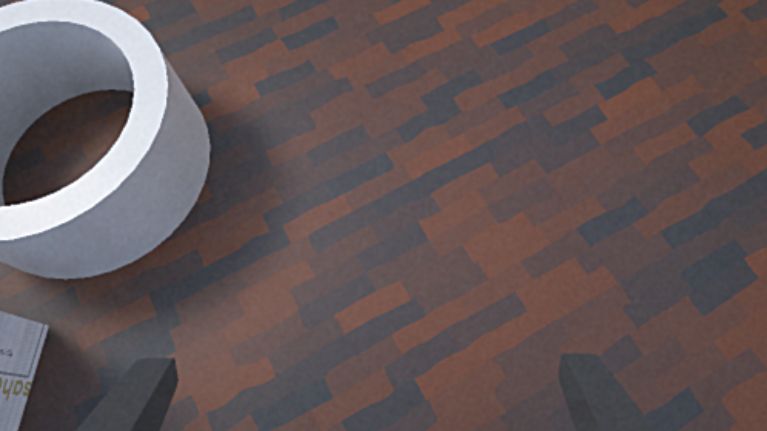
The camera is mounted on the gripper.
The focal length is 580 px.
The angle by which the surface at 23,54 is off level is 90°.
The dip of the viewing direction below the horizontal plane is 70°.
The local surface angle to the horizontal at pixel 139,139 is 0°.
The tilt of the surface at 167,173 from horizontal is 90°.
